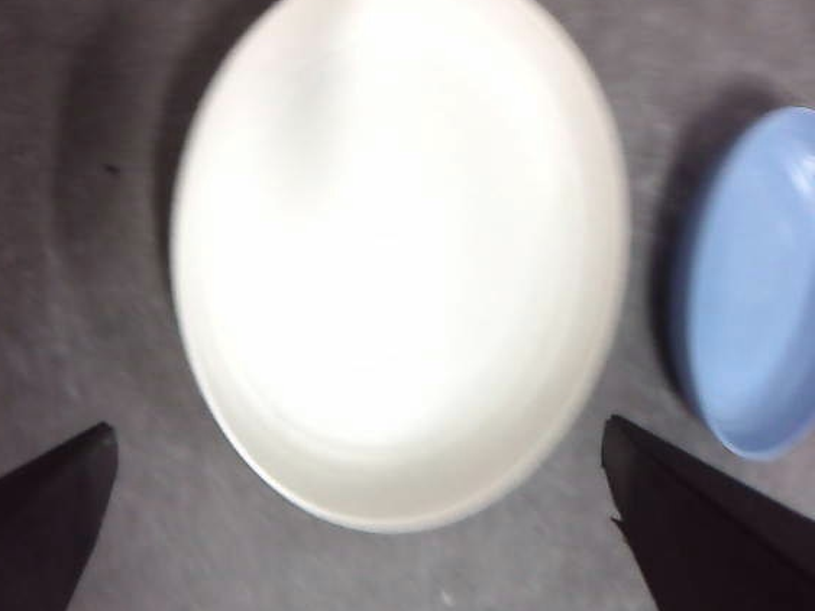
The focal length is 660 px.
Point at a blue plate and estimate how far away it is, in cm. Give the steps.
Pixel: (743, 323)
Edge pixels: (743, 135), (743, 455)
Size in the image = 455 − 135 = 320 px
Actual size ≈ 17.8 cm
Distance from the camera = focal length × actual size ÷ size in the image = 660 × 17.8 ÷ 320 = 36.7 cm
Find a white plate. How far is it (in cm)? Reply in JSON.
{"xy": [401, 228], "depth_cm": 26.1}
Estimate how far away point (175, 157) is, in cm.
21.2
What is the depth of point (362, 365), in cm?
25.8
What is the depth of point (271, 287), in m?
0.23
